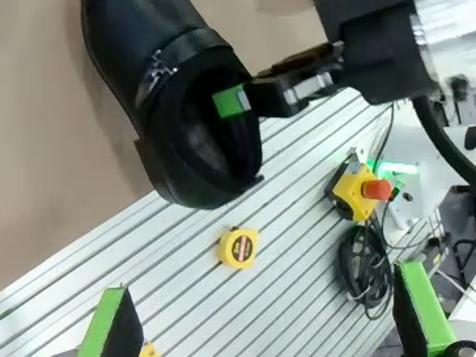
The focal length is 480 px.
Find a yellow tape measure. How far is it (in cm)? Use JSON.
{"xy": [239, 245], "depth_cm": 69.0}
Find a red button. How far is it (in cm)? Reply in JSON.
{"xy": [368, 188], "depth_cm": 80.2}
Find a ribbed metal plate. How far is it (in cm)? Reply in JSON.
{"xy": [270, 211], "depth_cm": 75.5}
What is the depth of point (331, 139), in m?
0.850
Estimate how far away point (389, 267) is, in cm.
91.8
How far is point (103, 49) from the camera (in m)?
0.377
